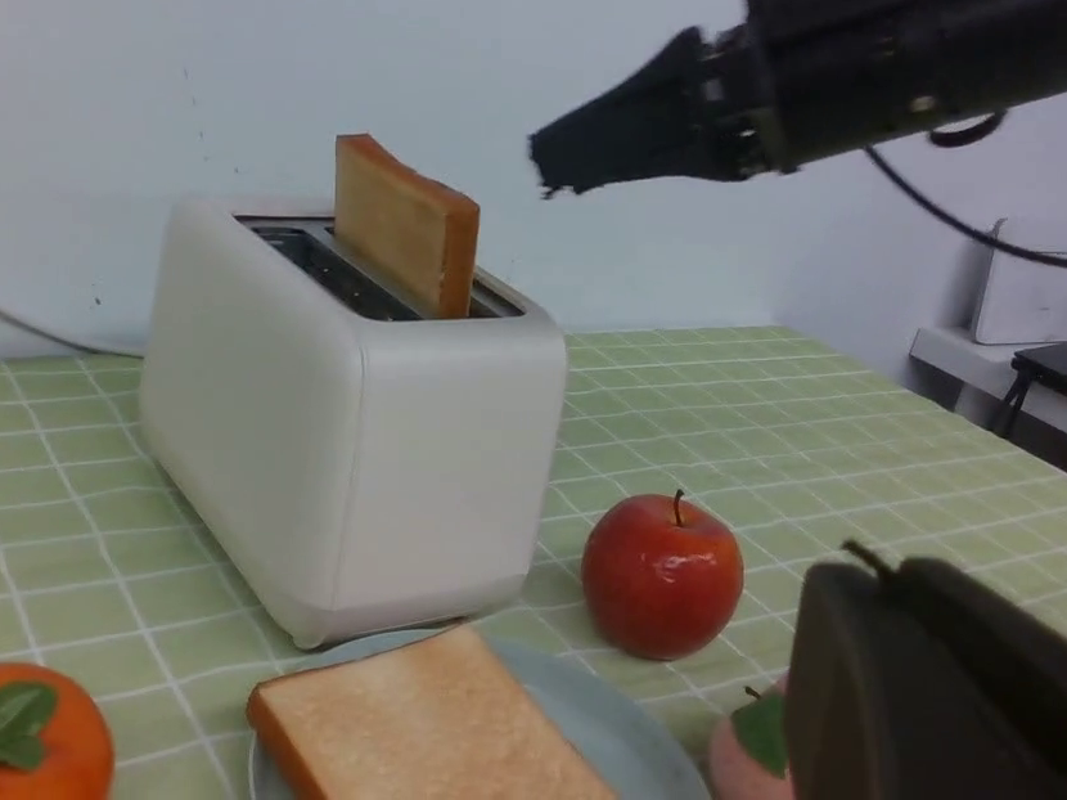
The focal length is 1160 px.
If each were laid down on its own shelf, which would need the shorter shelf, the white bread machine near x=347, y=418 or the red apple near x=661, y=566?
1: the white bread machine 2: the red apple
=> 2
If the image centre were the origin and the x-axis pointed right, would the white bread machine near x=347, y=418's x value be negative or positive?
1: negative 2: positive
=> 1
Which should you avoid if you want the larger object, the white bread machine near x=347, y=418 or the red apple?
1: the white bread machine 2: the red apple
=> 2
